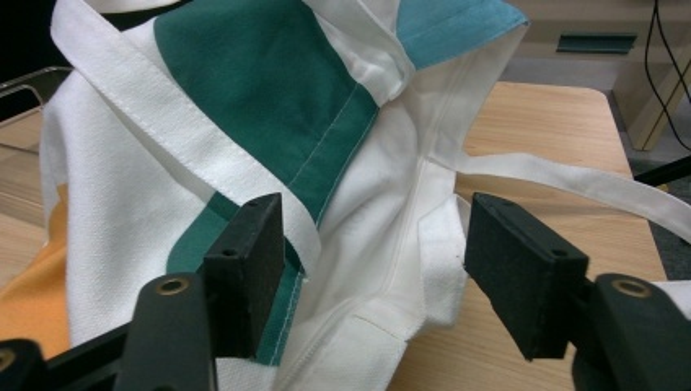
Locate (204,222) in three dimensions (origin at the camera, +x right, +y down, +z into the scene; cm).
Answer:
(-7.0, 1.4, 17.7)

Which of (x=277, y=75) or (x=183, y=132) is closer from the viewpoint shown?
(x=183, y=132)

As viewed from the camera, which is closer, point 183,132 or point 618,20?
point 183,132

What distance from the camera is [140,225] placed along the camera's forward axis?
6.53 inches

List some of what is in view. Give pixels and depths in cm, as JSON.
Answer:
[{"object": "loose white strap", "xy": [571, 184], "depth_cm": 28.3}, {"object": "bag", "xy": [245, 105], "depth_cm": 20.0}]

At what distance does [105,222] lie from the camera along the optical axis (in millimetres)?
157

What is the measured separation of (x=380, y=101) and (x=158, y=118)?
141 mm

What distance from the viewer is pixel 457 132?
29.7cm

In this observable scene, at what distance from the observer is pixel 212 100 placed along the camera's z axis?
0.630ft

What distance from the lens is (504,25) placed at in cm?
22.8

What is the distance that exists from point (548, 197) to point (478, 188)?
0.187 feet

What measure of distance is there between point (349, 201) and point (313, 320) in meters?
0.074

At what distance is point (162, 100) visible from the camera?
0.170 m

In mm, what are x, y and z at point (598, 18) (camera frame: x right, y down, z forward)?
(833, -579, 1152)

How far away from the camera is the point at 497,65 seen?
26.8 cm

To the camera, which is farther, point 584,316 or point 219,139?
point 219,139

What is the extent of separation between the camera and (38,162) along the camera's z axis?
0.424 m

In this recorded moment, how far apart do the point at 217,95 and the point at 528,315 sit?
0.590 ft
